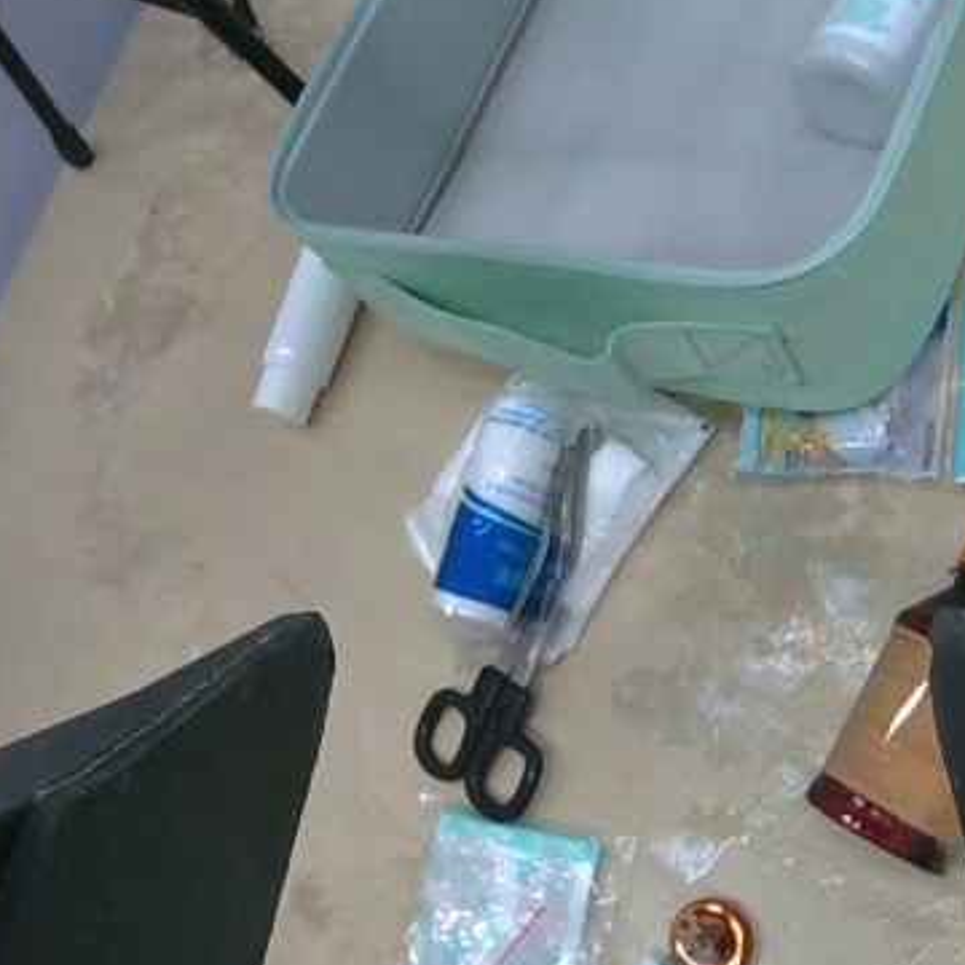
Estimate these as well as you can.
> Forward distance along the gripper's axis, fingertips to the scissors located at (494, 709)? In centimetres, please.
11.0 cm from the fingertips.
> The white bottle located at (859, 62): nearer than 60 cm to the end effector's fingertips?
Yes
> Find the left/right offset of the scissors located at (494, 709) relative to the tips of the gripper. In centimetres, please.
My estimate is 5.0 cm left.
